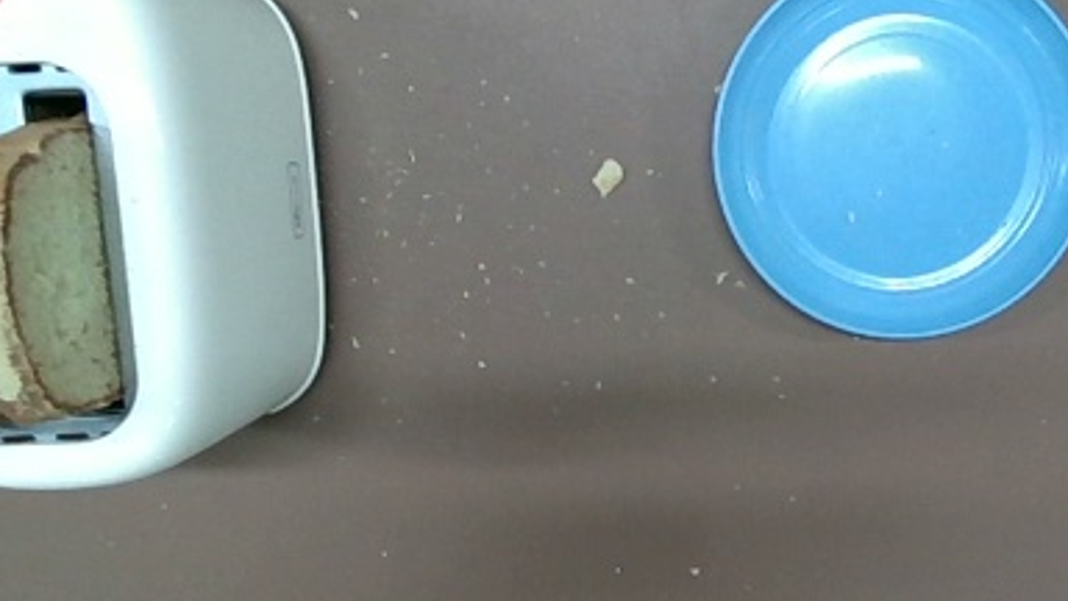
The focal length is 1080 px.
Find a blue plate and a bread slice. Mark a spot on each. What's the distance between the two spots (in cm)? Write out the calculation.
Blue plate: pixel (908, 101), depth ≈ 56.0 cm
Bread slice: pixel (26, 207), depth ≈ 37.4 cm
Gap in the image plane ≈ 35.1 cm
Depth gap = 56.0 - 37.4 = 18.6 cm
Total distance = √(gap in the image plane² + depth gap²) = √(35.1² + 18.6²) = 39.7 cm
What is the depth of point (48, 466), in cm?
43.5
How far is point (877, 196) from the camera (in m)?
0.568
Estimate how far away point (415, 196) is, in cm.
57.8
